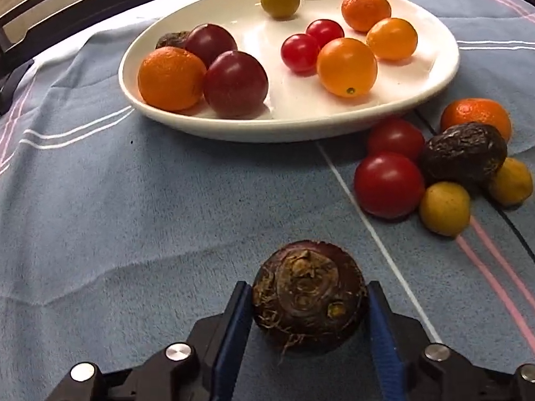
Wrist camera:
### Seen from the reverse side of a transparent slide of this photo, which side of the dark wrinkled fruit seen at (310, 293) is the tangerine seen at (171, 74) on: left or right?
right

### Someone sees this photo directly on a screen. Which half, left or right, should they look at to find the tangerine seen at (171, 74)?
left

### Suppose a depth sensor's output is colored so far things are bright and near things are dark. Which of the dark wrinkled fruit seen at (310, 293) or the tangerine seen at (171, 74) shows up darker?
the dark wrinkled fruit

